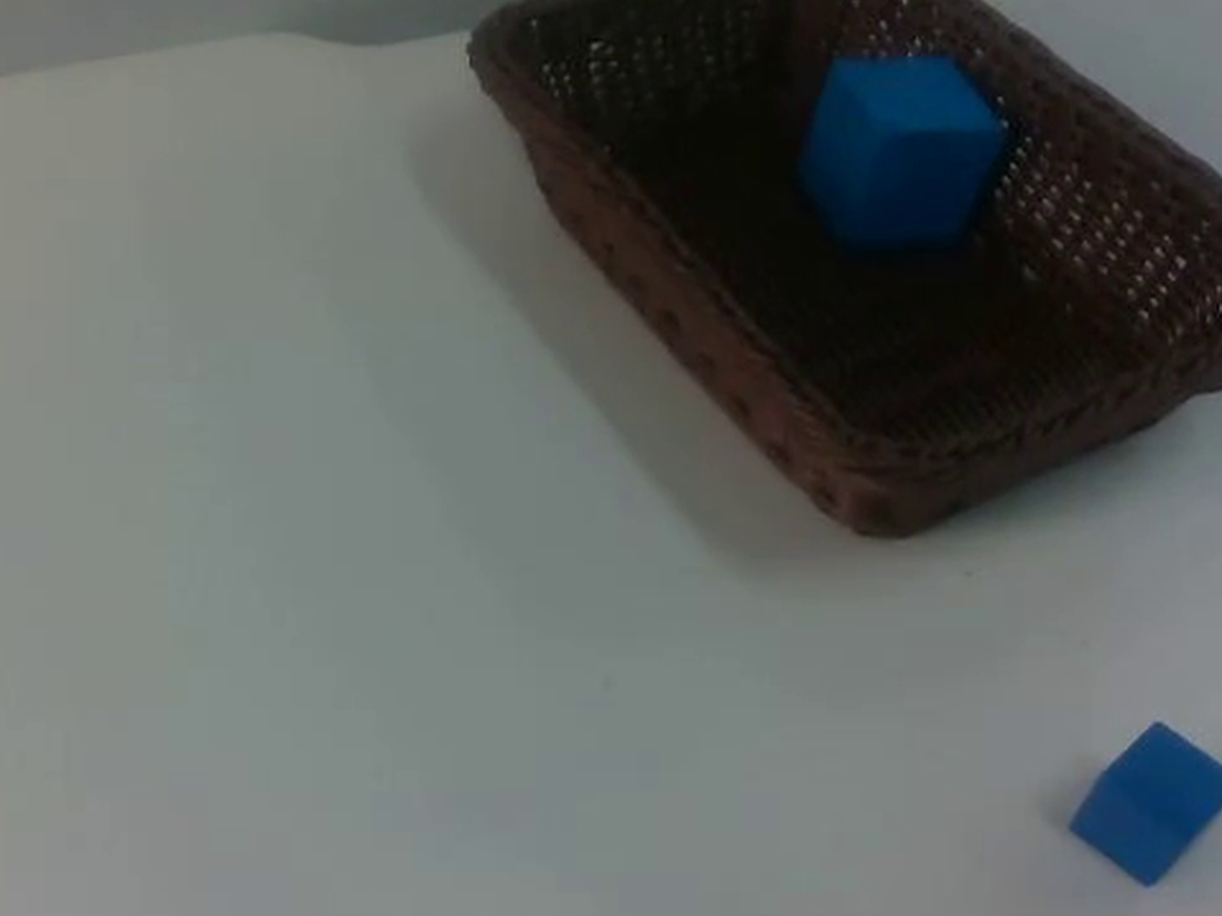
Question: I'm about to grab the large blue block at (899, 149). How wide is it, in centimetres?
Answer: 7

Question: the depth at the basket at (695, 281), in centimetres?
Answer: 52

